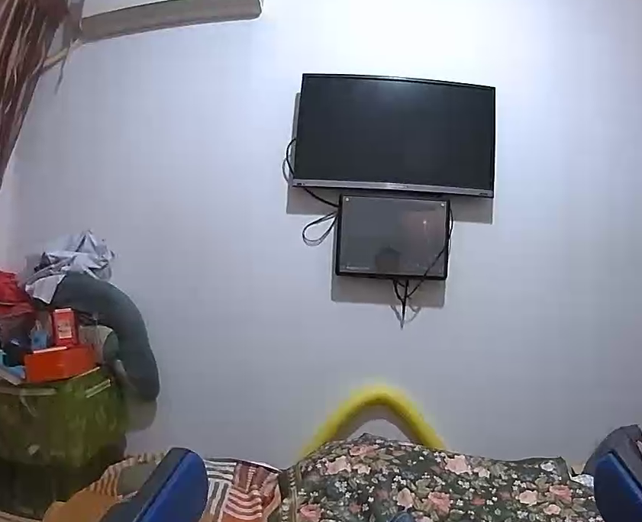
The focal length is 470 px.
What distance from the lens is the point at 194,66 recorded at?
1773 millimetres

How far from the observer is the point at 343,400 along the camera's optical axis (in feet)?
5.54

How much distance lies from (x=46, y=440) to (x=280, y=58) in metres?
1.62

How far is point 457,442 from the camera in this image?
1.66 meters

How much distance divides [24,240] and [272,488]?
1.57m

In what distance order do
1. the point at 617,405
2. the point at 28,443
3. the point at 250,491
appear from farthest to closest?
the point at 617,405
the point at 28,443
the point at 250,491

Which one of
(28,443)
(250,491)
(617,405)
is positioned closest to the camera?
(250,491)

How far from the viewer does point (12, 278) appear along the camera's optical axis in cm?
166.5

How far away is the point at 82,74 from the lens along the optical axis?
1817mm

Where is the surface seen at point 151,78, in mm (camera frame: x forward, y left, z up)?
(1788, 731, 774)

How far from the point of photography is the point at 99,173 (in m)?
1.78

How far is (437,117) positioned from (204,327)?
3.786 ft

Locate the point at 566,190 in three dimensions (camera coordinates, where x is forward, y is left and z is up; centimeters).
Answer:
(164.1, -93.6, 30.0)

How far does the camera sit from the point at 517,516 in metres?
0.72

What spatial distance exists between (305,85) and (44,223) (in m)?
1.23

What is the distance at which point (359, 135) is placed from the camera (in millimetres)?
1652

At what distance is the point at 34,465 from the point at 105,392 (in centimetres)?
39.8

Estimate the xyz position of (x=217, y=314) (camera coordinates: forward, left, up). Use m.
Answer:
(1.733, 0.393, -0.190)

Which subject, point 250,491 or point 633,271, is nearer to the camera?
point 250,491

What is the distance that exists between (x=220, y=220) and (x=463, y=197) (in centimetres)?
90.3

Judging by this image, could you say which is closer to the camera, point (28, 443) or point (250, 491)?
point (250, 491)

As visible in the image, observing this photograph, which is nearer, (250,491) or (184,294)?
(250,491)

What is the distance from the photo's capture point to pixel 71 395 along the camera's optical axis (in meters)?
1.35
